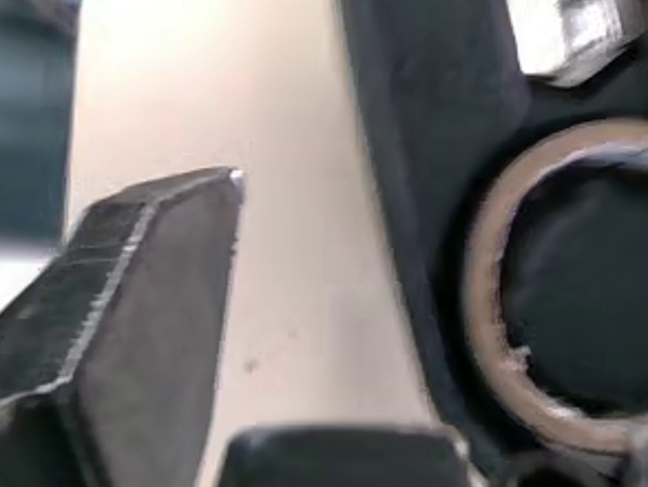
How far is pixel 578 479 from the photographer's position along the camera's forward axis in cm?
5.4

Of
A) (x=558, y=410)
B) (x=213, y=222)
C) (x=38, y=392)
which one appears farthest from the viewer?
(x=558, y=410)

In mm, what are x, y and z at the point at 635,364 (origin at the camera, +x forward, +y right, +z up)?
(119, 43, -17)

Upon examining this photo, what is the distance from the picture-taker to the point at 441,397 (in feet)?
0.406

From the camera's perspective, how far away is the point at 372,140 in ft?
0.435

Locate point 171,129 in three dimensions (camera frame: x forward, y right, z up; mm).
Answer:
(162, -27, 21)

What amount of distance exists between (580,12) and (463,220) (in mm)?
38

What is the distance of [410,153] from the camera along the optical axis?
0.132 m

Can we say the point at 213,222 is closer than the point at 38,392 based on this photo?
No

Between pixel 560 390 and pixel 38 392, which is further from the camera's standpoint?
pixel 560 390

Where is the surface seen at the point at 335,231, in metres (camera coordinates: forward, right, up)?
(0.150, 0.002, 0.002)

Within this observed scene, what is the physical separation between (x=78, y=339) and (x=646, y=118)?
93 millimetres

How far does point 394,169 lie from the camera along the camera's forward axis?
0.131 m

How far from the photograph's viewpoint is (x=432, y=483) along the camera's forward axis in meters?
0.053

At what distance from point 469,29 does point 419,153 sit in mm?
21

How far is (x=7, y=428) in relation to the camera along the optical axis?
0.205ft

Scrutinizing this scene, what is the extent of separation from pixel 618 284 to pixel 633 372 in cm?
1.3

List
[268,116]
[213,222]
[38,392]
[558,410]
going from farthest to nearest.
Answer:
[268,116], [558,410], [213,222], [38,392]

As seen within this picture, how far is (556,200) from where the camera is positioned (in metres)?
0.126

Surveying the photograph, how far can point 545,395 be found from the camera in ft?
0.395

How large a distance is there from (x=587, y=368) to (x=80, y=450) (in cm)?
7.7

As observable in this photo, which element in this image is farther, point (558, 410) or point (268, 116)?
point (268, 116)

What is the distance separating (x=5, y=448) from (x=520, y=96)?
0.302ft
